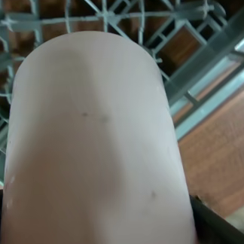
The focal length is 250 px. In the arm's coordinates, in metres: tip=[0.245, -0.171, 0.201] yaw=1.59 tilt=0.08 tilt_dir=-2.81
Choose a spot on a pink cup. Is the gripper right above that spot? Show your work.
Pink cup: at (93, 129)
Where the gripper would land: (96, 81)
Gap right in the picture ≈ 0.002 m
Gap up in the picture ≈ 0.035 m (measured in the arm's xy plane; from this camera angle, the point appears below the landing spot)
Picture right, in the arm's axes = (cos(yaw), sin(yaw)) = (cos(1.59), sin(1.59)) = (-0.019, 1.000)
Picture up, in the arm's axes = (-sin(yaw), cos(yaw)) = (-1.000, -0.019)
Move = gap right · picture right + gap up · picture up = 0.002 · (-0.019, 1.000) + 0.035 · (-1.000, -0.019) = (-0.035, 0.001) m
Target = tip + move = (0.245, -0.171) + (-0.035, 0.001) = (0.210, -0.170) m
Length of the move = √((-0.035)² + 0.001²) = 0.035 m
Lined up (within 0.02 m)? 0.035 ≥ 0.02, so no
